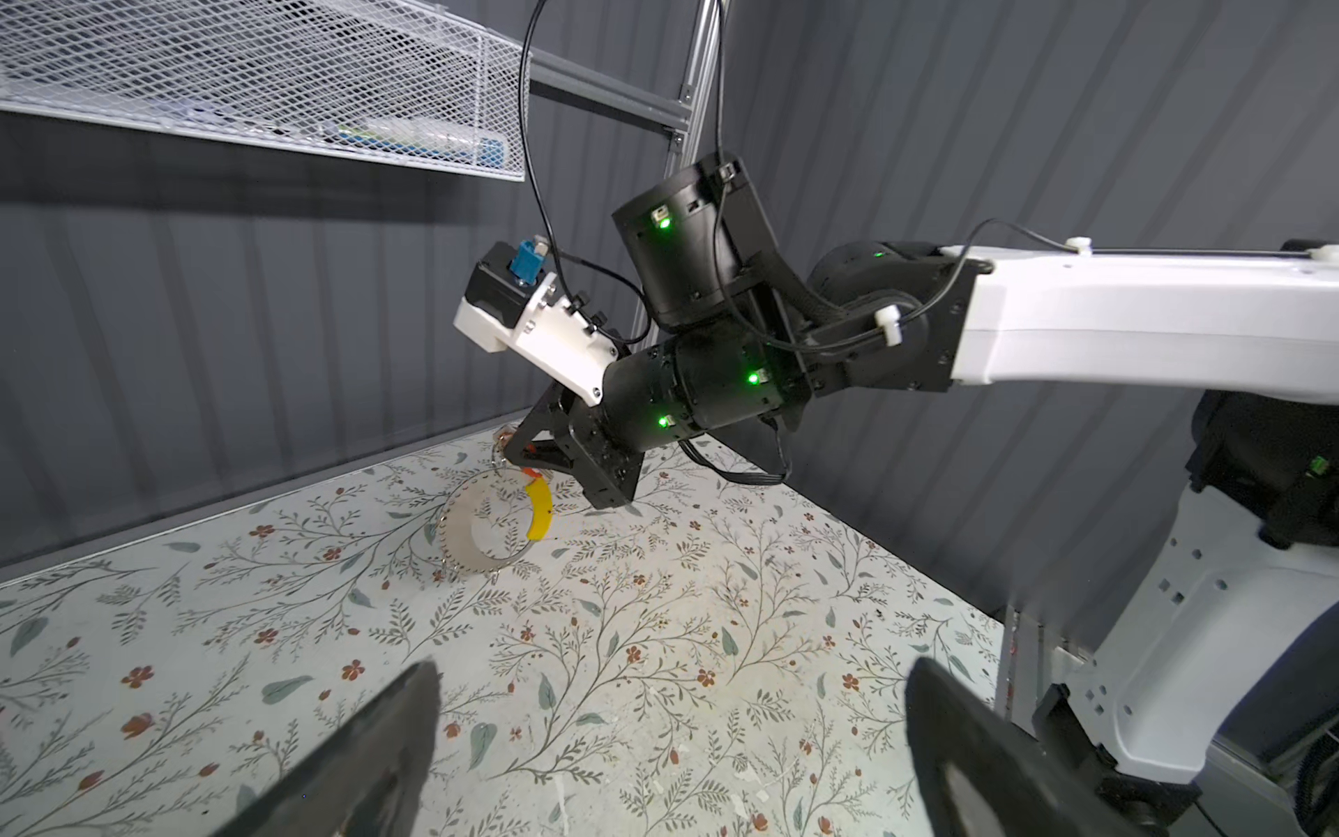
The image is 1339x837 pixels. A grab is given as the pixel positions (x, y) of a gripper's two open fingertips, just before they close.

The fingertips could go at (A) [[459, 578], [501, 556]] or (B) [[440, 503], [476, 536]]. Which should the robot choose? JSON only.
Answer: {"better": "B", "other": "slips"}

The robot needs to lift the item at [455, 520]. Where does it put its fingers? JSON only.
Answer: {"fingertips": [[436, 502], [485, 532]]}

